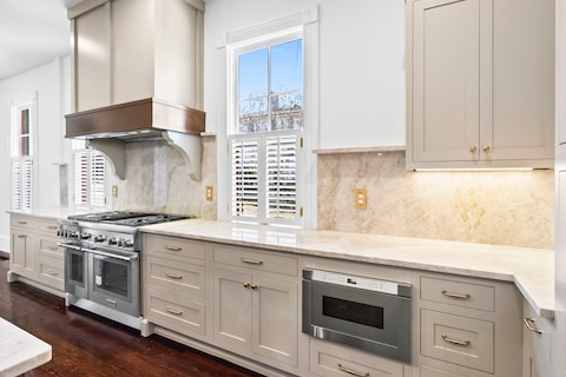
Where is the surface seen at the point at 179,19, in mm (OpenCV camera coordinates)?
(-964, -1591, 3055)

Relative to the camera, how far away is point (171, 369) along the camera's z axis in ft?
7.92

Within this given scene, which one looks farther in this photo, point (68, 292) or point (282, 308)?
point (68, 292)

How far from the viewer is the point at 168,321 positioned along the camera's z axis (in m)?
2.71

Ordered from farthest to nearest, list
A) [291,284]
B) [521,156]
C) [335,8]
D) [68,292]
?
[68,292]
[335,8]
[291,284]
[521,156]

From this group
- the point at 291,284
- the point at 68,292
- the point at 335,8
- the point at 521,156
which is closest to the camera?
the point at 521,156

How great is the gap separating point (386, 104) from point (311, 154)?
2.26 feet

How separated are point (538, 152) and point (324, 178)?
1.37m

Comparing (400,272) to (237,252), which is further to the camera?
(237,252)

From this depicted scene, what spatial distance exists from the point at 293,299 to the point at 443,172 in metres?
1.29

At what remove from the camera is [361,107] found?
8.06ft

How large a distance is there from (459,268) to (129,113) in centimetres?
281

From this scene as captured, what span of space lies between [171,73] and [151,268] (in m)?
1.72

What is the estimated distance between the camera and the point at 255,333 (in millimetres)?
2262

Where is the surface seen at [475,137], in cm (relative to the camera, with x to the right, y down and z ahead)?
(107, -29, 180)

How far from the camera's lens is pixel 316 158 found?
2655mm

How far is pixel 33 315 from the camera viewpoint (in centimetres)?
338

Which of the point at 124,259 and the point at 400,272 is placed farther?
the point at 124,259

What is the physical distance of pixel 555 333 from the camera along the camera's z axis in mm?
1089

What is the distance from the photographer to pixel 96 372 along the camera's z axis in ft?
7.85

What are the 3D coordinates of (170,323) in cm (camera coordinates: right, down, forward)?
(-89, 106, 270)

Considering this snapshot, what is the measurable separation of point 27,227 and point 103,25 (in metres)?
2.62

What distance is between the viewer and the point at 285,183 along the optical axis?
9.20 feet
